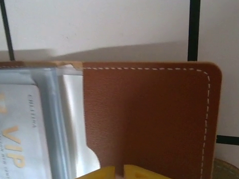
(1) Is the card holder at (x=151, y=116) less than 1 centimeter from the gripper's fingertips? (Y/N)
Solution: N
